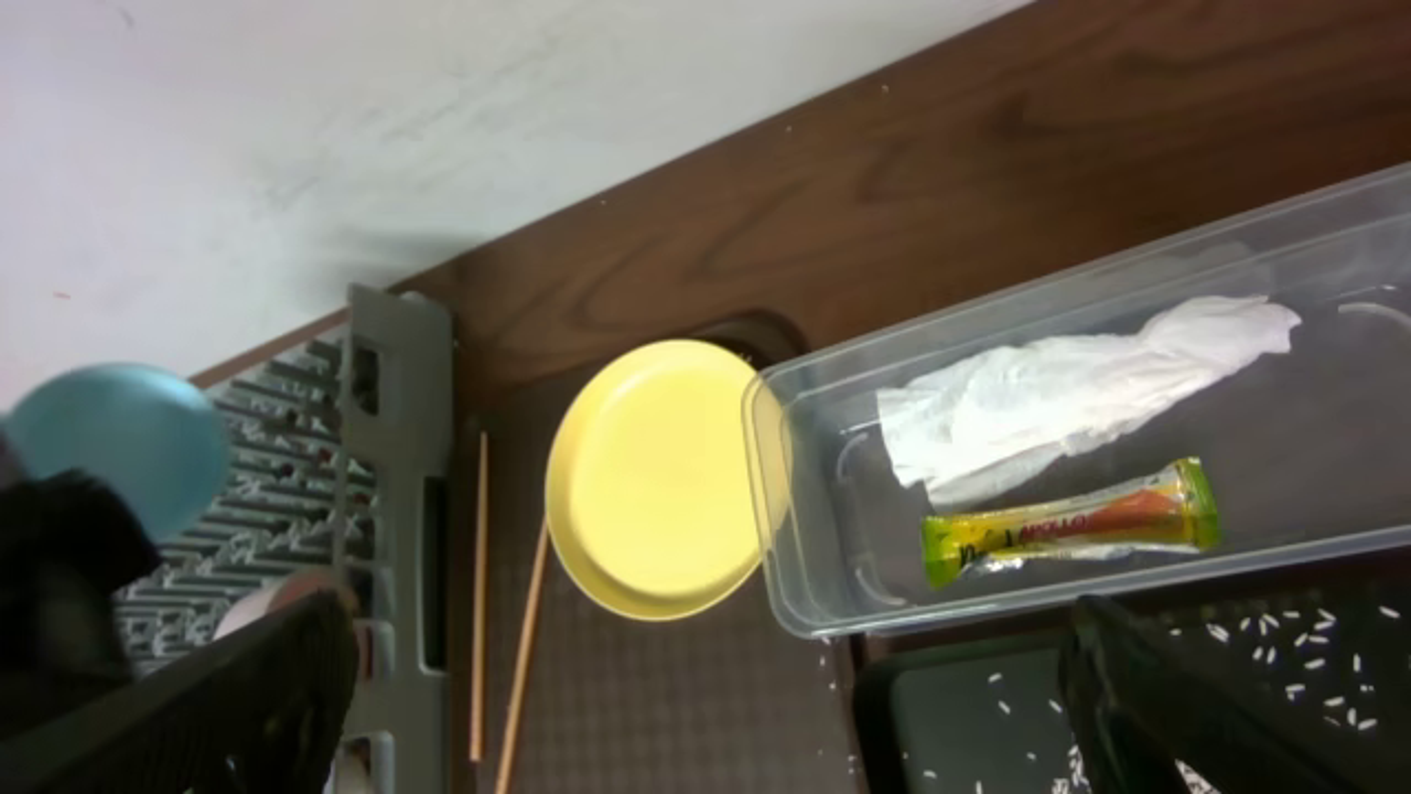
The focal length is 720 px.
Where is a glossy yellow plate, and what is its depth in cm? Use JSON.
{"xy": [649, 506], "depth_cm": 49.3}
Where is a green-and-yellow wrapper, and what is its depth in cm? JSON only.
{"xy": [1149, 514], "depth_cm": 33.8}
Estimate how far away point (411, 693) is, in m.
0.50
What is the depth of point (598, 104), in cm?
51.1
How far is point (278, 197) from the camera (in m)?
0.56
